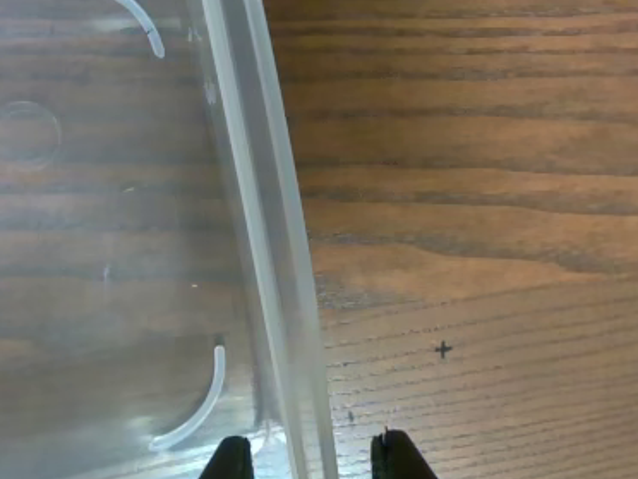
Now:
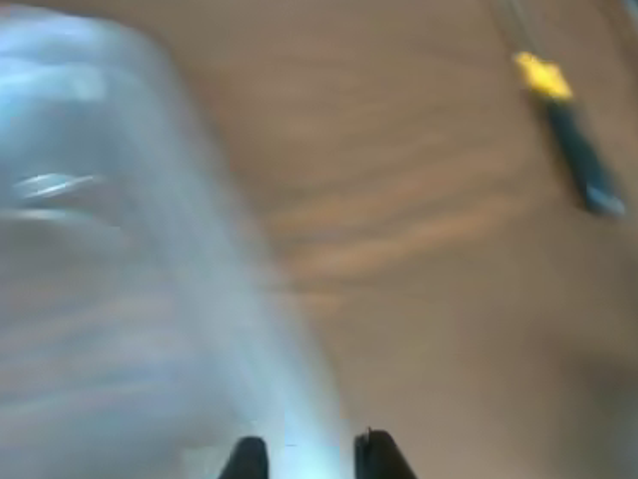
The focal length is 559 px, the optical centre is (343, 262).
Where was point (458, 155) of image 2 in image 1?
out of view
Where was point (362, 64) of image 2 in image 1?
out of view
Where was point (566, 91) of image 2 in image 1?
out of view
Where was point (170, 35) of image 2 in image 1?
out of view
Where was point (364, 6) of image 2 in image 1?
out of view
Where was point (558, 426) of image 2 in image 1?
out of view
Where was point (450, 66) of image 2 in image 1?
out of view
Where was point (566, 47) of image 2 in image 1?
out of view
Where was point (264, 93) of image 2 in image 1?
out of view
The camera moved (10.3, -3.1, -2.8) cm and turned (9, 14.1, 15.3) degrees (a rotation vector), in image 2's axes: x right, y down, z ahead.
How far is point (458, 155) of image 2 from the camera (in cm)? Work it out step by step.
Same point in image 1: out of view, so can't triangulate
Depth by eye ≈ 30.7 cm
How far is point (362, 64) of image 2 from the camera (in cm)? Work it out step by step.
Same point in image 1: out of view, so can't triangulate
Depth by eye ≈ 29.4 cm
